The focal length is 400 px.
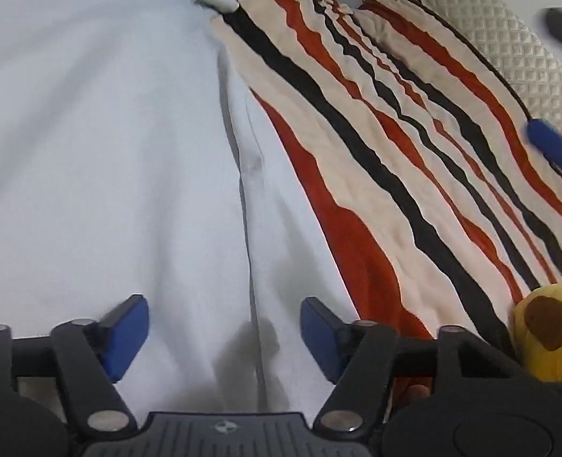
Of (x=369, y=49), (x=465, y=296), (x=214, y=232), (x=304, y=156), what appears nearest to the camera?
(x=214, y=232)

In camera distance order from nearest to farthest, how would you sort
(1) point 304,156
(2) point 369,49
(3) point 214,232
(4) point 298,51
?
(3) point 214,232
(1) point 304,156
(4) point 298,51
(2) point 369,49

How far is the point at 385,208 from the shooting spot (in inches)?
16.27

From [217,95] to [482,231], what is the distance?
1.736 feet

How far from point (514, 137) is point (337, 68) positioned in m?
0.81

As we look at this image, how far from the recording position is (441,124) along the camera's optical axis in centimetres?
96.3

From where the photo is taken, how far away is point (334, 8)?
103.8 cm

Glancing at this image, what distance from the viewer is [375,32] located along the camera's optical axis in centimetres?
121.1

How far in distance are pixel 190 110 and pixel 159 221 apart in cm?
12.4

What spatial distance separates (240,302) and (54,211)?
0.11 m

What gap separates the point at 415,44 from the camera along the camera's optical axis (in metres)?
1.19

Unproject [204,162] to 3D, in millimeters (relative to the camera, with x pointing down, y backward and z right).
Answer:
(-44, -262, -51)

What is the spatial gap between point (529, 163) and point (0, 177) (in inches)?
56.08

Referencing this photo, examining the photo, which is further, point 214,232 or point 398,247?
point 398,247

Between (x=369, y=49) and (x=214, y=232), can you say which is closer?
(x=214, y=232)

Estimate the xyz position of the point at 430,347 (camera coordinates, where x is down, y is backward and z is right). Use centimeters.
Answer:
(2.9, -8.9, 3.7)

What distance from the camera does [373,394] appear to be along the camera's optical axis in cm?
7.2

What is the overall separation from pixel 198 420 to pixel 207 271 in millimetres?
148

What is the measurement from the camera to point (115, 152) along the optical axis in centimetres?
20.3

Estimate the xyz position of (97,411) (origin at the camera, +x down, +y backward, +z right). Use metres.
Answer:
(0.033, -0.061, -0.032)

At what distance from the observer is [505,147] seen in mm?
1119

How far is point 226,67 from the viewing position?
1.190 feet

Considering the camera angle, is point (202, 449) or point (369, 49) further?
point (369, 49)
